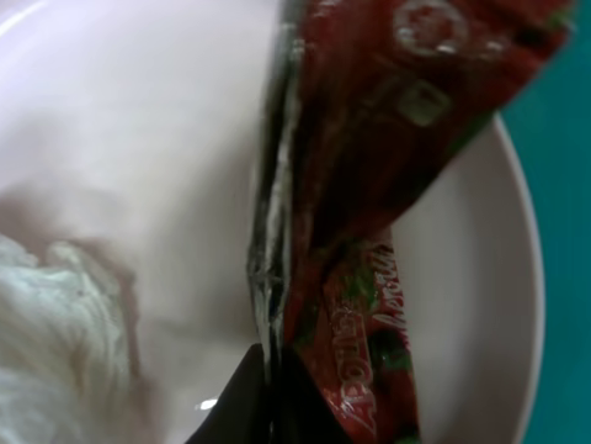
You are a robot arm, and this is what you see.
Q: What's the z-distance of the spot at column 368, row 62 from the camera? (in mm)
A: 86 millimeters
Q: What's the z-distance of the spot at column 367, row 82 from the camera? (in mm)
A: 87 millimeters
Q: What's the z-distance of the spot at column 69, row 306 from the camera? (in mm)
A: 97 millimeters
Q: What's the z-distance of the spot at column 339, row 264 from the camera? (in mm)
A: 99 millimeters
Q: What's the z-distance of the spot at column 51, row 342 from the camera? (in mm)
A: 95 millimeters
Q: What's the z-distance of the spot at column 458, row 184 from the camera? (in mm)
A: 96 millimeters
